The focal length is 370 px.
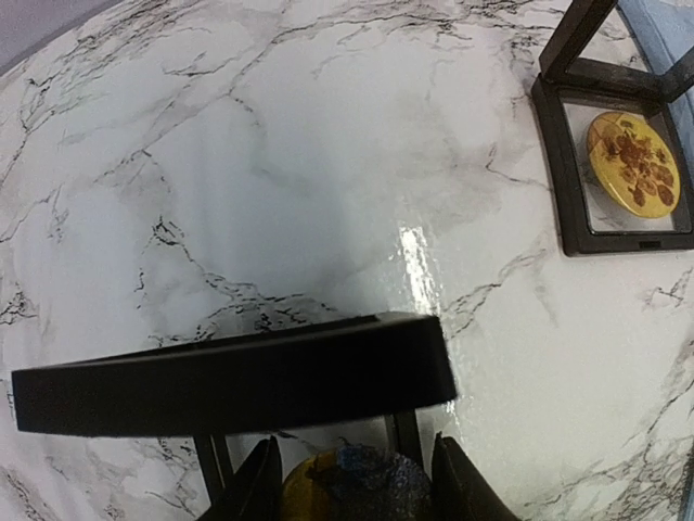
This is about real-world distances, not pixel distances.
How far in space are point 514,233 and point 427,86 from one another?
6.2 centimetres

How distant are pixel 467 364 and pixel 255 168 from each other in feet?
0.315

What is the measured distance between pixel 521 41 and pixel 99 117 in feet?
0.620

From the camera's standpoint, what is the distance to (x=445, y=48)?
4.92 inches

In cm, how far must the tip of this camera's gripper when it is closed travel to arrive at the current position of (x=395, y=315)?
4.5

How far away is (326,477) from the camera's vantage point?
7.9 centimetres

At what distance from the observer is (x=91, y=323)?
11.6 centimetres

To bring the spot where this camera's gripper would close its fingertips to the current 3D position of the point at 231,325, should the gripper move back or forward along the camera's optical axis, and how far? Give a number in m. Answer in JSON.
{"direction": "forward", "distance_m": 0.021}

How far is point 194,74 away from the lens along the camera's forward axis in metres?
0.128

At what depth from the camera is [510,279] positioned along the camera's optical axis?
0.112 m

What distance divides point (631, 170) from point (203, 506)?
19.4 cm

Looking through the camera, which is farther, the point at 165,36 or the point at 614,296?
the point at 165,36

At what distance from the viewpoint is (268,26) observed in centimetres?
13.0

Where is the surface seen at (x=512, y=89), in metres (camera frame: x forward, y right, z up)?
(0.121, 0.061, 0.069)

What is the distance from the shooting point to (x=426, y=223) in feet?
0.380

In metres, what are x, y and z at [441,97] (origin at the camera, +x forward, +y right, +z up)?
(0.122, 0.032, 0.063)

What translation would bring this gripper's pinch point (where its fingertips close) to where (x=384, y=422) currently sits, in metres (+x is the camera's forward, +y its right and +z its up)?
(0.014, 0.009, 0.005)

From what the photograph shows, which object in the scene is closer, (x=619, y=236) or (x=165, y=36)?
(x=619, y=236)

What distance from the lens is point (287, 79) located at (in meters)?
0.125

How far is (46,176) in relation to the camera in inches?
4.97

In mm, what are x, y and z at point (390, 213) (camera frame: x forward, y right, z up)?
(117, 12, 18)

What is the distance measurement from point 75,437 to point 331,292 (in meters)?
0.125

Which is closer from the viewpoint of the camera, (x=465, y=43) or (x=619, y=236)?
(x=619, y=236)

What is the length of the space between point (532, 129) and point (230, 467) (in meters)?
0.161

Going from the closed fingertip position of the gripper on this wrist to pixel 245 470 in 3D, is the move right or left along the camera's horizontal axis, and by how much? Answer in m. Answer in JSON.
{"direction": "left", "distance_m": 0.026}
